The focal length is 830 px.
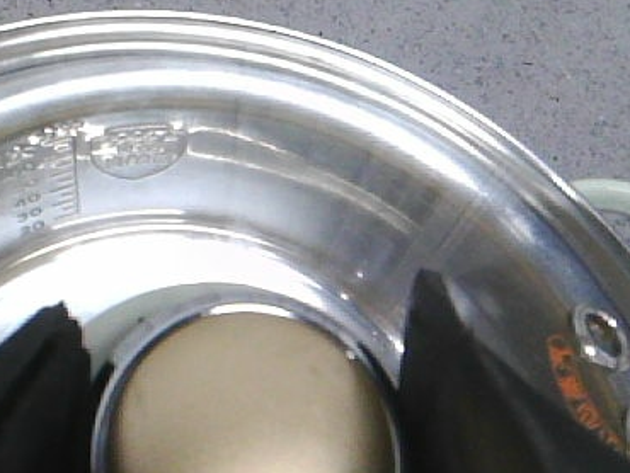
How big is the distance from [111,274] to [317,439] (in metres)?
0.16

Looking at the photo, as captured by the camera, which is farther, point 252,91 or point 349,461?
point 252,91

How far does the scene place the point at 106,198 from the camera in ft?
0.78

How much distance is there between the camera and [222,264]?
0.858 ft

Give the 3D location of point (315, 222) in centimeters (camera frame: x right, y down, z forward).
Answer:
(0.0, -0.4, 24.7)

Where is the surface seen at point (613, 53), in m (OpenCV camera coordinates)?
(0.154, -0.095, 0.438)

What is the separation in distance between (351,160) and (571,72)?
240 mm

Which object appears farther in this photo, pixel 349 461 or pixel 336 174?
pixel 336 174

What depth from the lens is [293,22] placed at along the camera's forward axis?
0.40 m

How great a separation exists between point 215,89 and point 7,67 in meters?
0.05

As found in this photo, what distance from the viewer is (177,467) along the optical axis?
9.7 centimetres

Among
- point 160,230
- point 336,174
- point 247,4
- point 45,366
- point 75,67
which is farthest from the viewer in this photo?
point 247,4

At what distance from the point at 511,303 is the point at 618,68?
0.26 meters

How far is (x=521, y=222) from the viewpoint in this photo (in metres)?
0.22

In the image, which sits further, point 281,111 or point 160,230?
point 160,230

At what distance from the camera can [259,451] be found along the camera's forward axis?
98mm

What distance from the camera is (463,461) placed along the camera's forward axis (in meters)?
0.10

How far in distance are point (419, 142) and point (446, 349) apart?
12.3 cm

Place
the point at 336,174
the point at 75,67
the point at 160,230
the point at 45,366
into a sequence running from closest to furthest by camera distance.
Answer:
the point at 45,366 < the point at 75,67 < the point at 336,174 < the point at 160,230

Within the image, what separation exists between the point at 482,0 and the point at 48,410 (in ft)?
1.27

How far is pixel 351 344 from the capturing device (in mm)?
110

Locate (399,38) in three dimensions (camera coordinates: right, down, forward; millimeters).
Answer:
(42, -99, 414)

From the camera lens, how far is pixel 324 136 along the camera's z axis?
0.735 ft
